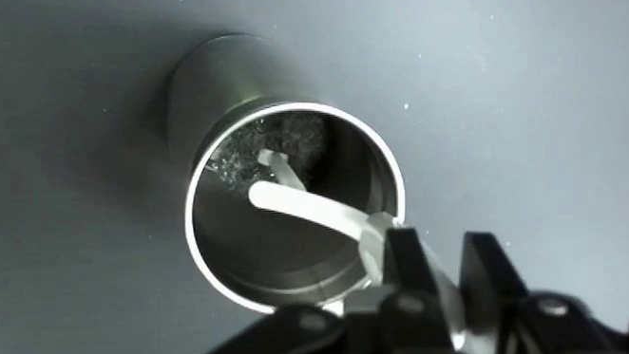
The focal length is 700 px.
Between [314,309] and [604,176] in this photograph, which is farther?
[604,176]

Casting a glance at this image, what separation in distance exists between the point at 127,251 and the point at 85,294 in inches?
1.75

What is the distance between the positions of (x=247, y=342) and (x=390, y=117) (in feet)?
1.331

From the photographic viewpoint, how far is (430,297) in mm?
131

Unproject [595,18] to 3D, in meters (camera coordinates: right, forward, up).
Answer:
(0.207, 0.518, 0.117)

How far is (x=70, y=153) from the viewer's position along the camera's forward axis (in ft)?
1.537

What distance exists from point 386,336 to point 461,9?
415 millimetres

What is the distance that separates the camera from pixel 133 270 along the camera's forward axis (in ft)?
1.643

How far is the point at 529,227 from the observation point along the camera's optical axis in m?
0.558

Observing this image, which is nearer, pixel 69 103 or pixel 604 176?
pixel 69 103

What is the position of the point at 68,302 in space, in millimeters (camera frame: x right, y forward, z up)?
(-176, 497, -90)

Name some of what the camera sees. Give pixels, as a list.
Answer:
- bottle brush (314, 206)

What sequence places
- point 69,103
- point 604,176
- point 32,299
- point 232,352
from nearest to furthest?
point 232,352 → point 69,103 → point 32,299 → point 604,176

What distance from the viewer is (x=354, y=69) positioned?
0.492 meters

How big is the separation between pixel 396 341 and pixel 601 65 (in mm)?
475

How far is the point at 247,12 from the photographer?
0.466 metres

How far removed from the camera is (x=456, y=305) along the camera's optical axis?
0.162 meters

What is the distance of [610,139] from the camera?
0.549 m
